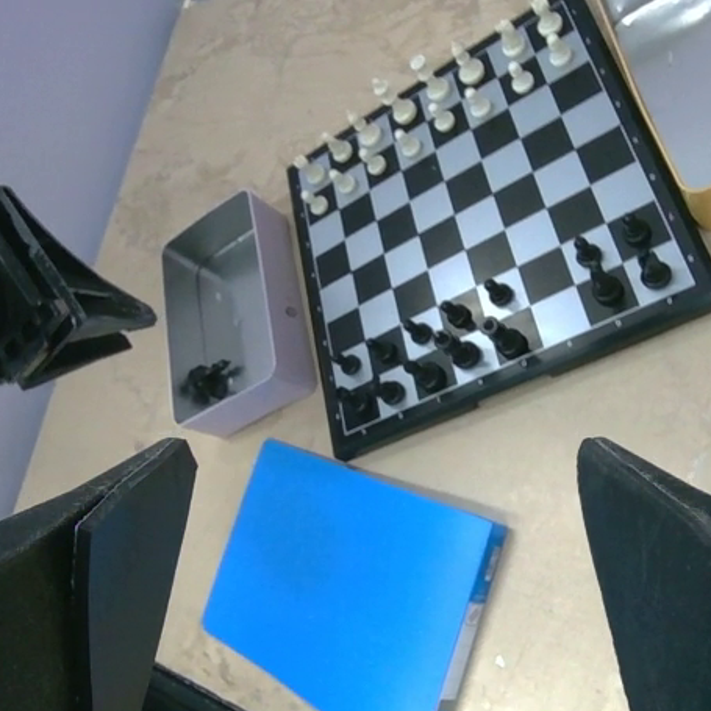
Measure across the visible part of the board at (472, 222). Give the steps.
Real size ≈ 27.8 cm
Opposite edges: (307, 293), (655, 146)
Size in the image = √((655 − 307)² + (293 − 146)²) = 378 px
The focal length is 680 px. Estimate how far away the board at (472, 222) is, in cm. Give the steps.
Distance = focal length × real size / size in the image = 680 × 27.8 / 378 = 50.0 cm
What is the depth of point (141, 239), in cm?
74.1
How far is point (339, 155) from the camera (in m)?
0.572
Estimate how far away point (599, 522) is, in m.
0.135
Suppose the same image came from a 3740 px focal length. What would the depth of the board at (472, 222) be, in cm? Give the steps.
Distance = focal length × real size / size in the image = 3740 × 27.8 / 378 = 275.1 cm
